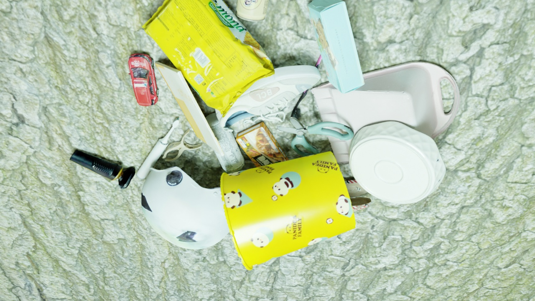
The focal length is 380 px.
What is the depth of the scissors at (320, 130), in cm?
86.4
